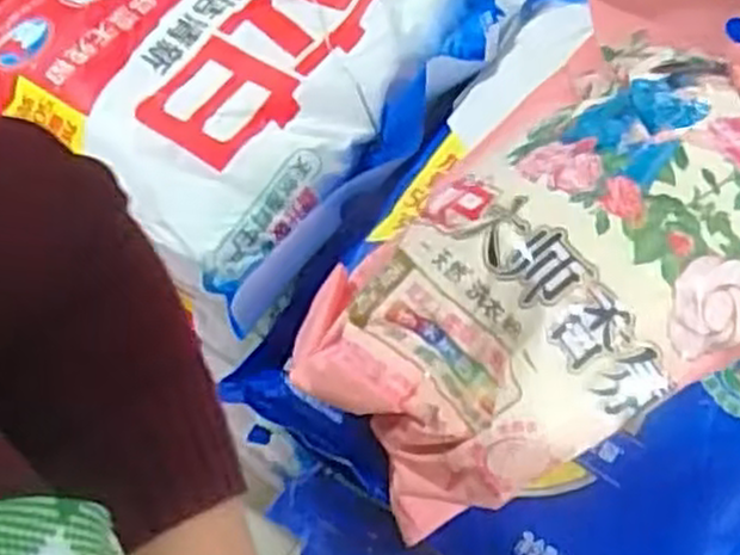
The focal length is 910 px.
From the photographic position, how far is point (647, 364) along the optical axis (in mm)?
435

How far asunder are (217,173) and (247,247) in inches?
2.27

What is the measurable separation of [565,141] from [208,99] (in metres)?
0.305

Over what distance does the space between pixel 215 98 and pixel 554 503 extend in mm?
376

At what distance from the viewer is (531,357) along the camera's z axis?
43.1cm

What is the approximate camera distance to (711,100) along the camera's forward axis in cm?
46.9

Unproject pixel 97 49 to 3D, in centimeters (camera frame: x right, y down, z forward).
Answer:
(-20.1, -17.5, 71.1)

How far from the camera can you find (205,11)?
722 mm

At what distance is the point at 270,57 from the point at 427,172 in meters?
0.164

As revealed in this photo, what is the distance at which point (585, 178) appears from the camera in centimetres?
45.2

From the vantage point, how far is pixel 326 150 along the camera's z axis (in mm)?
669

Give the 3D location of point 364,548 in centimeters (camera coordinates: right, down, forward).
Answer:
(0.1, 22.1, 79.1)

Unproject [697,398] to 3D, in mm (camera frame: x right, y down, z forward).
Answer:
(191, 70, 514)

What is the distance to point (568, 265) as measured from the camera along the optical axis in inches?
16.95

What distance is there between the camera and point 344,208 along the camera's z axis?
65.9 centimetres

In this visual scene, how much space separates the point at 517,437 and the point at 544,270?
80 mm

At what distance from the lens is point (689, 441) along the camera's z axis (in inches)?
20.04
